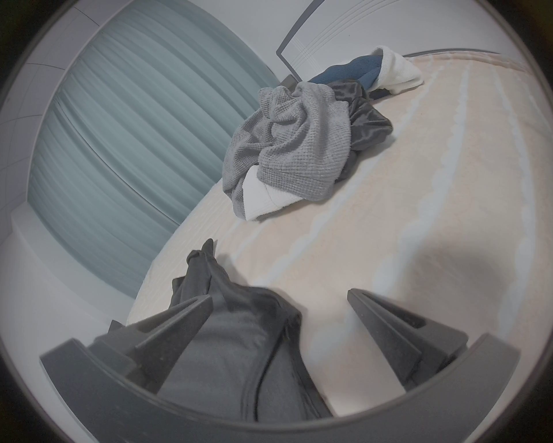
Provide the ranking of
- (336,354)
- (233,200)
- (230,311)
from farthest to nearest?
(233,200) > (230,311) > (336,354)

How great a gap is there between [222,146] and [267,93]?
1.242 meters

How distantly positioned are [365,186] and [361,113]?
4.10 inches

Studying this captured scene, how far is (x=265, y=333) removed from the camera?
9.3 cm

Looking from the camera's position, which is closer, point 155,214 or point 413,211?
point 413,211

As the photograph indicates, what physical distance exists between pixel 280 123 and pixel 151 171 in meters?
1.510

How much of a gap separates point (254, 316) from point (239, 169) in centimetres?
20.9

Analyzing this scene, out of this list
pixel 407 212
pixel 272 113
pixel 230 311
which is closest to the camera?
pixel 407 212

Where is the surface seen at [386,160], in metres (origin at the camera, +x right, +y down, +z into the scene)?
(0.113, -0.062, 0.125)

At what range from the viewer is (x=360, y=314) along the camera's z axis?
0.225 ft

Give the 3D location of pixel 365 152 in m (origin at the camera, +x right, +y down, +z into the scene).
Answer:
(0.108, -0.083, 0.154)

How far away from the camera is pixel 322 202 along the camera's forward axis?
155 mm

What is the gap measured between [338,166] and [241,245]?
16.0 centimetres

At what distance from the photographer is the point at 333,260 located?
0.350ft

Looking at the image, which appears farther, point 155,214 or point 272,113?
point 155,214

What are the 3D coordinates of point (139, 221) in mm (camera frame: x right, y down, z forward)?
(-1420, 0, 1214)

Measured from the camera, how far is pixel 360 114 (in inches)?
5.75

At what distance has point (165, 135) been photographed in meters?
1.013

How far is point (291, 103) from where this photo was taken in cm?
14.8

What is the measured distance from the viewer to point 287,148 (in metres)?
0.140

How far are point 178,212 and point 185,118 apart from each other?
880 mm

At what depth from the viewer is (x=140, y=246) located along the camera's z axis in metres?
1.317

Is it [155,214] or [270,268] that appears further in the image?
[155,214]
